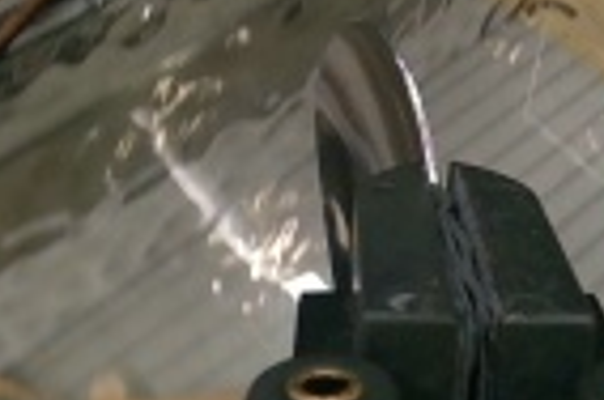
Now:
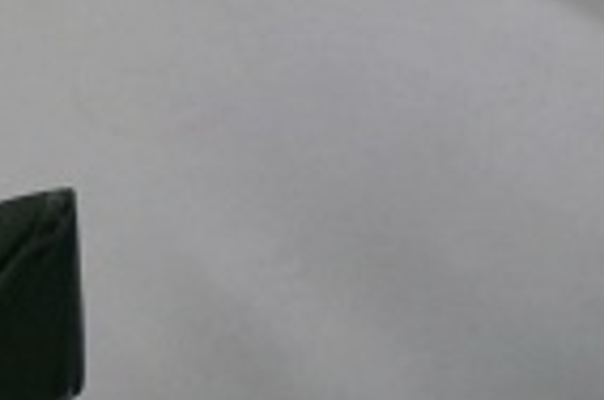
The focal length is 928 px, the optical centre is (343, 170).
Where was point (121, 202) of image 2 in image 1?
out of view
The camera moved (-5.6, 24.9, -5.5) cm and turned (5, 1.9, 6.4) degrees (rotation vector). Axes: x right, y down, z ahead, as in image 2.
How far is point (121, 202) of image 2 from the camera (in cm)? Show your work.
In image 1: out of view, so can't triangulate
Depth ≈ 16.4 cm
